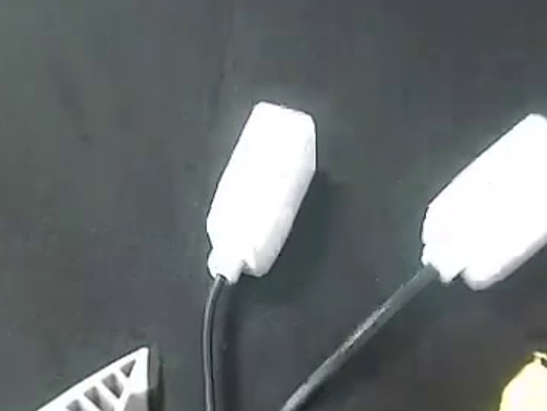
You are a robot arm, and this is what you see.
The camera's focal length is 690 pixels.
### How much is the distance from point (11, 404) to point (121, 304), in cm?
5.0 cm

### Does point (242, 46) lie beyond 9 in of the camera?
Yes

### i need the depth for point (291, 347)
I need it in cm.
22.1 cm

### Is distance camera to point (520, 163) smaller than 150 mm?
No

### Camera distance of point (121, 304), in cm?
23.4 cm

